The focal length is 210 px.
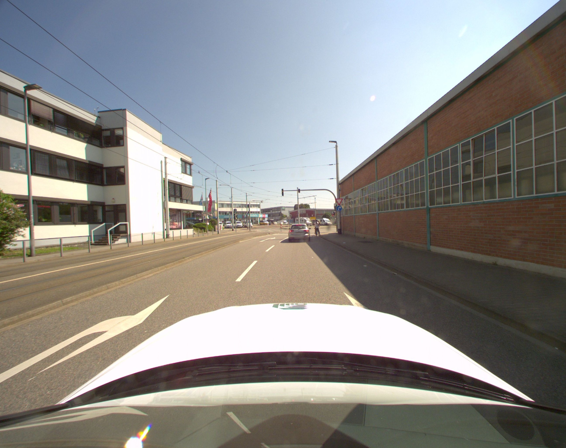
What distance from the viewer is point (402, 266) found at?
6.54 m

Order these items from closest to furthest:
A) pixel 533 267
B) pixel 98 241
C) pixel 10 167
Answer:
pixel 533 267
pixel 10 167
pixel 98 241

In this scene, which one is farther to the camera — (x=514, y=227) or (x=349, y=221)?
(x=349, y=221)

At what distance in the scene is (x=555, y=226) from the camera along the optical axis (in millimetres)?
4518

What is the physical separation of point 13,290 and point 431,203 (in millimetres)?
12979

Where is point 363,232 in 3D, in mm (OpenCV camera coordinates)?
(5946, 727, 16447)

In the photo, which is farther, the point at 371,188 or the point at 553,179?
the point at 371,188

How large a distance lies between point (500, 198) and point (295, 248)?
9.11 m

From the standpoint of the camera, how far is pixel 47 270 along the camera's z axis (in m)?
7.12

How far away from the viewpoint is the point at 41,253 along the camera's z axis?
40.8 feet

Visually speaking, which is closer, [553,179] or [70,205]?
[553,179]

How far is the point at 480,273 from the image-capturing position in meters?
5.19

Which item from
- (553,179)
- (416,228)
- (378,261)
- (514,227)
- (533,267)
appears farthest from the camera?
(416,228)

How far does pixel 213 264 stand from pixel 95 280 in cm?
334

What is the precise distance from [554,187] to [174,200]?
102 ft

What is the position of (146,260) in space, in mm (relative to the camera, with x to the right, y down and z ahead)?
(-5768, 1523, 8692)

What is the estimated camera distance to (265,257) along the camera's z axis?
9.41 m

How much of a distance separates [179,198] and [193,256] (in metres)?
22.3

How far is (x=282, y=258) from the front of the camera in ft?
30.2

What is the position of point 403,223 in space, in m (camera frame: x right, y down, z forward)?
(5.80, 0.05, 10.53)

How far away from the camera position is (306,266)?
24.6 ft

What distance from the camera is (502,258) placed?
224 inches

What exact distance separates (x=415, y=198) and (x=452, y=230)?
246 cm
